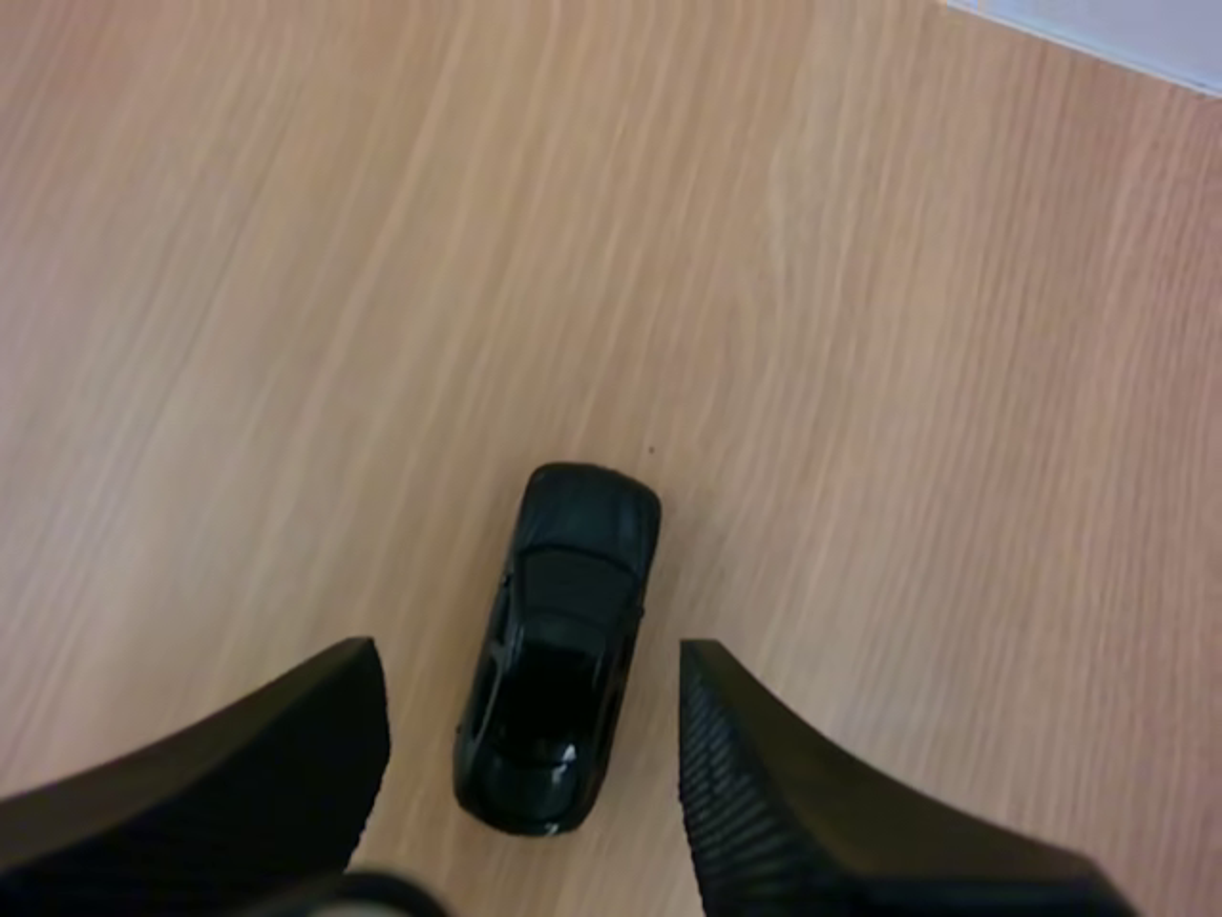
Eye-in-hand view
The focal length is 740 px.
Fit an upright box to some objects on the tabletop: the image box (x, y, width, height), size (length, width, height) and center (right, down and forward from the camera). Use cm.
- black toy car: [454, 464, 207, 371]; [6.7, 2.7, 2.7]; [-1.0, 3.5, 13.9] cm

